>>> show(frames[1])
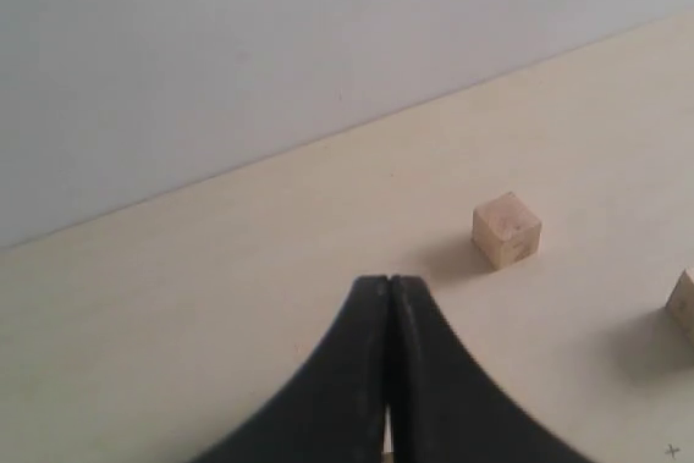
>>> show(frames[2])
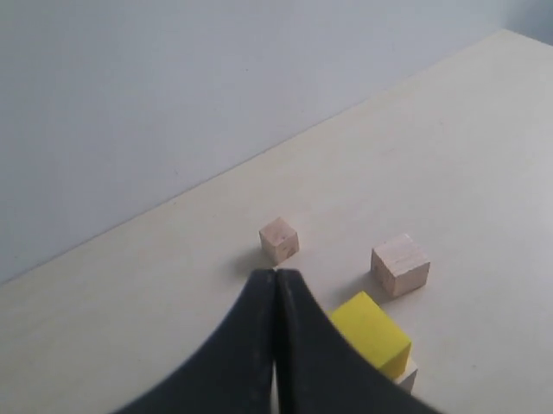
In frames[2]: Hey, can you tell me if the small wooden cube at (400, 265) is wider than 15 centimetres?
no
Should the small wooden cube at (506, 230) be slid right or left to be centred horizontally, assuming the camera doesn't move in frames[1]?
left
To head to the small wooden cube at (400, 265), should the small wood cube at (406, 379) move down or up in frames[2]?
up
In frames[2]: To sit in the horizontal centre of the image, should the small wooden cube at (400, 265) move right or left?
left
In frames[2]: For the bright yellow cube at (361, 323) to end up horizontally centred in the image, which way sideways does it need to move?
left
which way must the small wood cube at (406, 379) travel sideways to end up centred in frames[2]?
left
